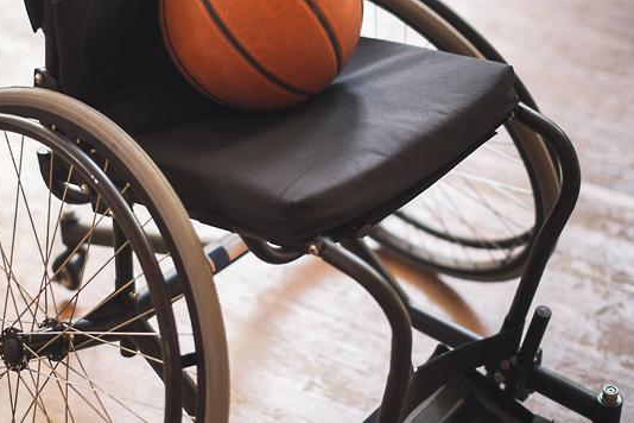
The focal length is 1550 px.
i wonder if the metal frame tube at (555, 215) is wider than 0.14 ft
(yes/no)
No.

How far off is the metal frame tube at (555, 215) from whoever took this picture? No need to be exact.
Around 6 ft.

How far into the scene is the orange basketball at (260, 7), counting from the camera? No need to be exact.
Around 6 ft.

